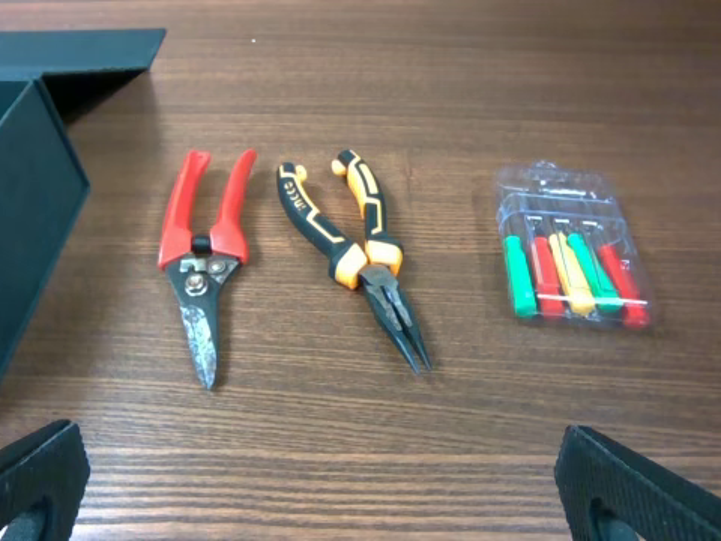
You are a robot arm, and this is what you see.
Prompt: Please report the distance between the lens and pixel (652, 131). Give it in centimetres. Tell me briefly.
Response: The camera sees pixel (652, 131) at a depth of 38.9 cm.

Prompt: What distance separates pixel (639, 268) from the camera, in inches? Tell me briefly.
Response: Looking through the camera, pixel (639, 268) is about 11.7 in away.

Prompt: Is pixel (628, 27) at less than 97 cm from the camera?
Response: Yes

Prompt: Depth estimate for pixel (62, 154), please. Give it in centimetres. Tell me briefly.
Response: The distance between the lens and pixel (62, 154) is 28.6 cm.

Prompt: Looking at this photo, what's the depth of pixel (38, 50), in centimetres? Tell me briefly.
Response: The depth of pixel (38, 50) is 44.0 cm.

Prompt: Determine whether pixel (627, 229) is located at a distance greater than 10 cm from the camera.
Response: Yes

